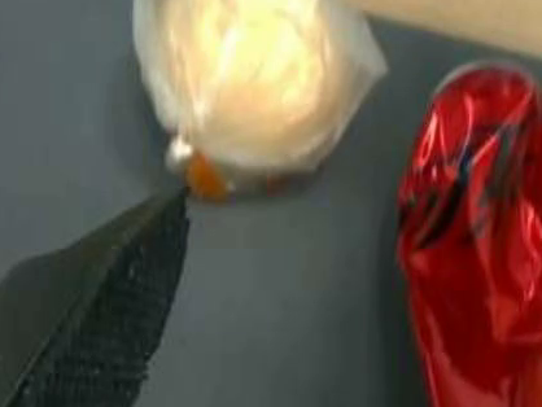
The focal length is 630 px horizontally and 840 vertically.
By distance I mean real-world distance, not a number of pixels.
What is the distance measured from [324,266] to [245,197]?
41 millimetres

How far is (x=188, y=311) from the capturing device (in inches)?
8.84

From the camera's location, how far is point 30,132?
0.890ft

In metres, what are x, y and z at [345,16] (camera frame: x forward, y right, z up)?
(0.264, 0.032, 0.059)

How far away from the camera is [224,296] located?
229mm

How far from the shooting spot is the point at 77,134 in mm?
274

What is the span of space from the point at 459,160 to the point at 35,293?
151 millimetres

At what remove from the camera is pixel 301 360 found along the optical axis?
215 millimetres

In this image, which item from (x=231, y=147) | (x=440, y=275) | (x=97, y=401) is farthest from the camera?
(x=231, y=147)

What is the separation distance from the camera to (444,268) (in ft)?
0.619

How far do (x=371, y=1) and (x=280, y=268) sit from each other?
17.4 cm

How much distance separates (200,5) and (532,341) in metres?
0.156

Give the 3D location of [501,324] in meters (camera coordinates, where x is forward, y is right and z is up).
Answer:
(0.167, 0.064, -0.026)

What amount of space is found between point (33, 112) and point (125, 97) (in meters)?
0.036

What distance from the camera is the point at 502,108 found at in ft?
0.711

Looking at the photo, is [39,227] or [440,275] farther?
[39,227]

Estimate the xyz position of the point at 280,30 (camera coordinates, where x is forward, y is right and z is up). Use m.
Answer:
(0.246, 0.004, 0.050)

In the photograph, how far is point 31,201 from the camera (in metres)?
0.250

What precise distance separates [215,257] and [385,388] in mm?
72

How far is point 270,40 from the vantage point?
0.803 feet

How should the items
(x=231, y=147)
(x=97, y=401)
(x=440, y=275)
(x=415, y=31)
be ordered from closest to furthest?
(x=97, y=401) < (x=440, y=275) < (x=231, y=147) < (x=415, y=31)

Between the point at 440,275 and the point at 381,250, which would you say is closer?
the point at 440,275

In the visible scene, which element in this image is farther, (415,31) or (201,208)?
(415,31)
